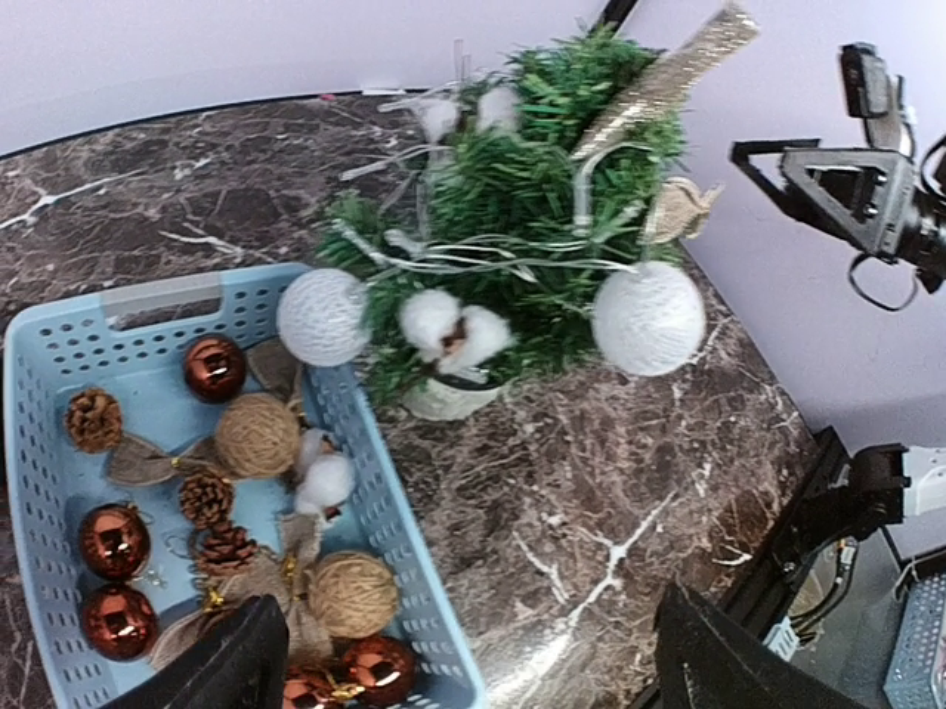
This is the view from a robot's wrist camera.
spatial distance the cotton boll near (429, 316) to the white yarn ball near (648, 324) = 9 centimeters.
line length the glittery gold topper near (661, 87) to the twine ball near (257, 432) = 27 centimeters.
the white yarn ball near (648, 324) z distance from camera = 20 centimeters.
